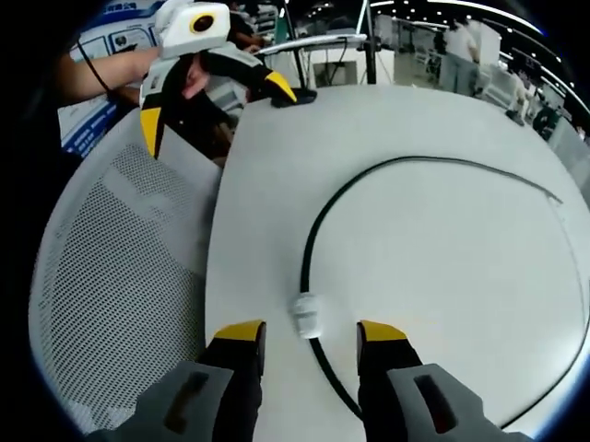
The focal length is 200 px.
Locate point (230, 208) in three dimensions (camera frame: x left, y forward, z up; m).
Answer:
(0.084, 0.213, 0.024)

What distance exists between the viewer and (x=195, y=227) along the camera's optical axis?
0.21 meters

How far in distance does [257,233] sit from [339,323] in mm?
112

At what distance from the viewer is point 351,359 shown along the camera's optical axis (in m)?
0.11

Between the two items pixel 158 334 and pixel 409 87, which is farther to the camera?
pixel 409 87

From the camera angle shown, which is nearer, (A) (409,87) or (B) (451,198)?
(B) (451,198)

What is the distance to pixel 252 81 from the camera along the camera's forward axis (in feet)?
0.57

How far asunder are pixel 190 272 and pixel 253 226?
3.51 inches

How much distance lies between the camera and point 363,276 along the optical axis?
0.485 ft

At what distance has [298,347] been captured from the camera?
125mm

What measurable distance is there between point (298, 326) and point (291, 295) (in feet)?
0.09

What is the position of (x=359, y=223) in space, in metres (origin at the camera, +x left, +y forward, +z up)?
(-0.052, 0.176, 0.005)

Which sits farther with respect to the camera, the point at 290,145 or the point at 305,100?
the point at 305,100

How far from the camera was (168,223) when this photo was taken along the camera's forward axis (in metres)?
0.19

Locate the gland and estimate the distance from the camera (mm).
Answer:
[307, 316], 133 mm

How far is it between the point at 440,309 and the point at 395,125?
0.28 m

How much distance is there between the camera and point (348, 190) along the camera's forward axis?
20.0cm

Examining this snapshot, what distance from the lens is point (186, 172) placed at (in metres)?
0.22

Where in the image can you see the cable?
(347, 187)
